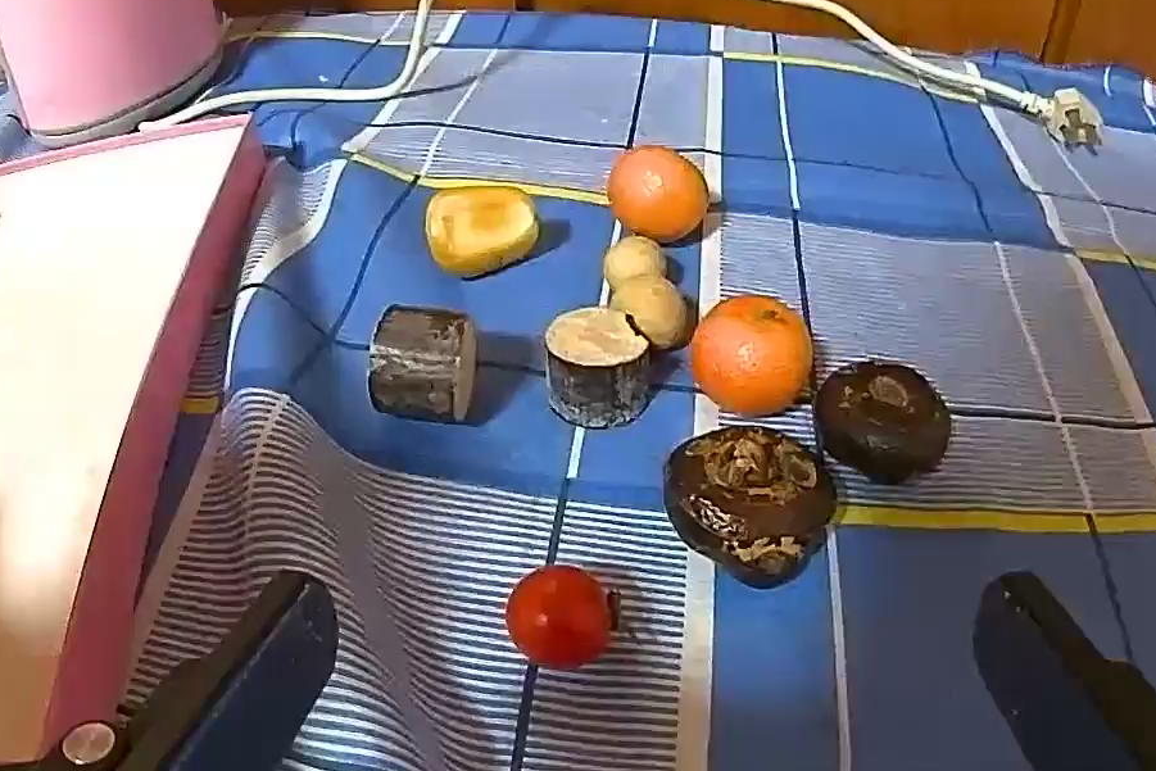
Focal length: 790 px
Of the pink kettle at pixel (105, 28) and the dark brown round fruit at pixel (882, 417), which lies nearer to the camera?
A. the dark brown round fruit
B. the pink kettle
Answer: A
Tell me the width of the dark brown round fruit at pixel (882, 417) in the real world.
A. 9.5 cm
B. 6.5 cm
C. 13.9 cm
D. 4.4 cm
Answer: D
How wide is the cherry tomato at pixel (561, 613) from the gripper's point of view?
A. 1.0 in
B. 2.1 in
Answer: A
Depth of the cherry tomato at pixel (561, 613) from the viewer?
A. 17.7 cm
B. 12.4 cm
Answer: A
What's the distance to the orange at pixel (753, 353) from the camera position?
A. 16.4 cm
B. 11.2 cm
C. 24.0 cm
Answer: C
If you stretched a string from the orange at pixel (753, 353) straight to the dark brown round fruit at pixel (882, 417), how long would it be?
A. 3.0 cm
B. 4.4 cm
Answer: B
